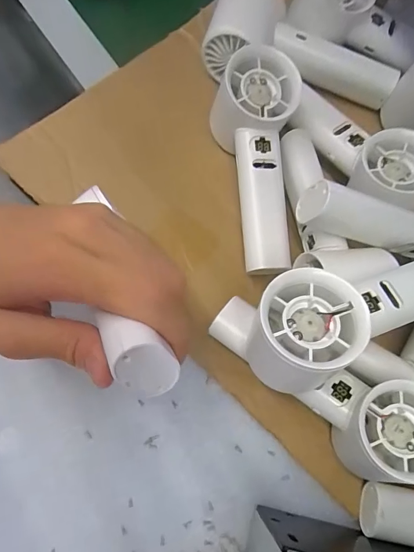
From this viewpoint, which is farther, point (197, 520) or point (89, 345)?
point (197, 520)

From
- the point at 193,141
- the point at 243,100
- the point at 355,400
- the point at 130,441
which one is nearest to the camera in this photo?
the point at 355,400

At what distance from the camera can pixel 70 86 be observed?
366 millimetres

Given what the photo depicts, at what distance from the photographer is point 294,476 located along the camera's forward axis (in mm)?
258

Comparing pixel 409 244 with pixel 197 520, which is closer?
pixel 197 520

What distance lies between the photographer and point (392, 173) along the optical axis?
296 millimetres

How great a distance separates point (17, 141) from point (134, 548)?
1.014 feet

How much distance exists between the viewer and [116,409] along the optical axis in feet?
0.875

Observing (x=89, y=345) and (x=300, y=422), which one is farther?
(x=300, y=422)

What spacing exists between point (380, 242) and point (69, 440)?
0.253m

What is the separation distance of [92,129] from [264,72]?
0.139m

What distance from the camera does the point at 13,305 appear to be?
0.171 meters

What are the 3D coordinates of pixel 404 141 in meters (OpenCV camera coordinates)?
(0.143, -0.095, 0.300)

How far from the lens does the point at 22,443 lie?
0.833 feet

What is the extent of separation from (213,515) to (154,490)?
0.043 metres

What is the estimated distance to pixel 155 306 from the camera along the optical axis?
0.532 feet

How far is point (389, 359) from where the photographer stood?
0.261 m

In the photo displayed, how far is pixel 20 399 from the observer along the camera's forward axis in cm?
26.4

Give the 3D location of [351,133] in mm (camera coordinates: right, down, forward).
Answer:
(110, -106, 316)

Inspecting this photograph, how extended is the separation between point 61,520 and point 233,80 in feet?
1.081

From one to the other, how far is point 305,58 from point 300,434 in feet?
0.967

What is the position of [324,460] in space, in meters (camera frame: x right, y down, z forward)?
(0.081, 0.129, 0.259)

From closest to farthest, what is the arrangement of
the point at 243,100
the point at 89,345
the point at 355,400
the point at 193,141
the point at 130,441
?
1. the point at 89,345
2. the point at 355,400
3. the point at 130,441
4. the point at 243,100
5. the point at 193,141
